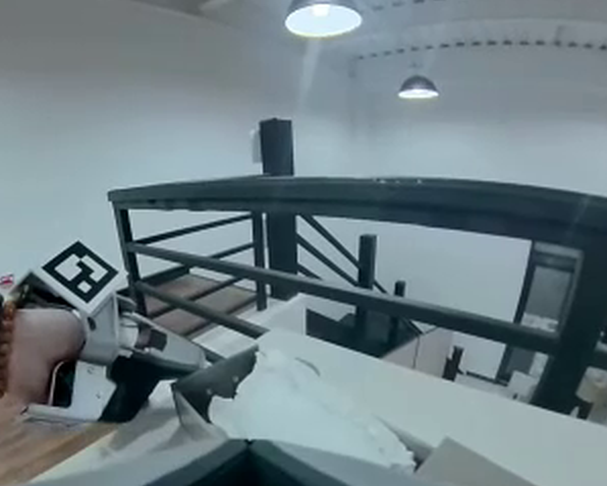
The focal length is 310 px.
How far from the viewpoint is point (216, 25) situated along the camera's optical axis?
2910mm

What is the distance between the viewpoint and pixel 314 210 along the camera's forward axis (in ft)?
1.991

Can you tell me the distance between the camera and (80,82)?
190.8 cm

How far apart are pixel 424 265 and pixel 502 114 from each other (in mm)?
2872

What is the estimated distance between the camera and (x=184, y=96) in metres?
2.728

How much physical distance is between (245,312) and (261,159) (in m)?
0.995

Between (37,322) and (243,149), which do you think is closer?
(37,322)

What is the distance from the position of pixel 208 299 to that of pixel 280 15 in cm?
371.7

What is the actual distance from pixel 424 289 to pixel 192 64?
5.232 m

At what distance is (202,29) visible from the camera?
109.35 inches

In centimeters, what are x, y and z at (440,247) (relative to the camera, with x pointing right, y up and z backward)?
(248.1, -3.0, -549.6)

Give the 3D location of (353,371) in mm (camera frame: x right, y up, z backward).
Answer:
(69, -165, -381)

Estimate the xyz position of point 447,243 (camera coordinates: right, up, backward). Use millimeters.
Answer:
(2568, 46, -5436)

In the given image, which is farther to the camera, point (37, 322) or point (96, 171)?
point (96, 171)

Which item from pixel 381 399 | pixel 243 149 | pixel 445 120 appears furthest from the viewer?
pixel 445 120

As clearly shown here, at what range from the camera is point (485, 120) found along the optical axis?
187.72 inches

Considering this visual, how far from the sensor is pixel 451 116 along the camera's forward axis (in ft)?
16.499

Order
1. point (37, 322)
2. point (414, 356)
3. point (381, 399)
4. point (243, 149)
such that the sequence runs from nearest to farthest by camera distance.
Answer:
point (37, 322), point (381, 399), point (243, 149), point (414, 356)

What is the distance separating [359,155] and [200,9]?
3.887 m

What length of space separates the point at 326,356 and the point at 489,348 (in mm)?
6029

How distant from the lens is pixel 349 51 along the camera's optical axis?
16.922ft

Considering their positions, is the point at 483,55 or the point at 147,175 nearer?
the point at 147,175

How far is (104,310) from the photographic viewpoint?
9.04 inches
